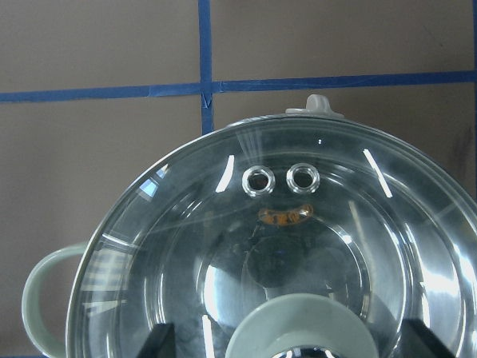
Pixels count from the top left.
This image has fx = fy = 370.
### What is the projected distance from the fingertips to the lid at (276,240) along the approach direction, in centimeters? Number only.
13.2

